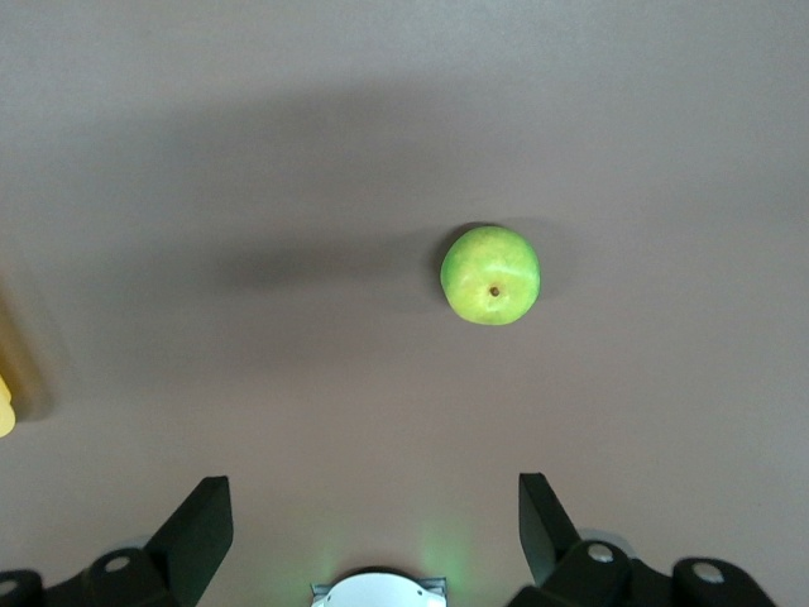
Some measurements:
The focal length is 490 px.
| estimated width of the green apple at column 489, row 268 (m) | 0.08 |
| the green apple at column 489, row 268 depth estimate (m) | 0.38 |
